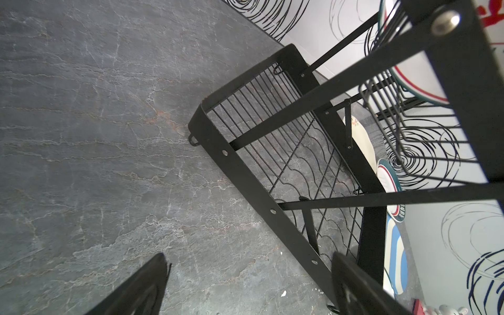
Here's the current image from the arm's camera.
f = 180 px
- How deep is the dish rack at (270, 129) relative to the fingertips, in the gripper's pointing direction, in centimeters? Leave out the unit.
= 8.5
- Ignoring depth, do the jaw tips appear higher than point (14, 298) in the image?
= yes
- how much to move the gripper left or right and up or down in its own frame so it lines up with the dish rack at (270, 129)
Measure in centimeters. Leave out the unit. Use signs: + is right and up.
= [1.9, 4.1]
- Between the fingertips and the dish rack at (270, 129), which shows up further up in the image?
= the dish rack at (270, 129)
